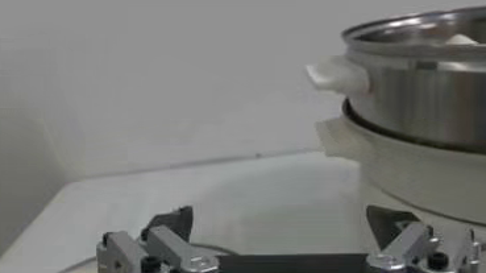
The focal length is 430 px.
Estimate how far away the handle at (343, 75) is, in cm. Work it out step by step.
True span: about 5.3 cm
Opposite edges: (307, 75), (368, 75)
Span in the image = 368 - 307 = 61 px
Depth = focal length * true span / span in the image = 430 * 5.3 / 61 = 37.4 cm
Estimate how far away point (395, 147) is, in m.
0.331
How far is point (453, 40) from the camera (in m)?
0.446
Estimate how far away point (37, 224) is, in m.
0.583
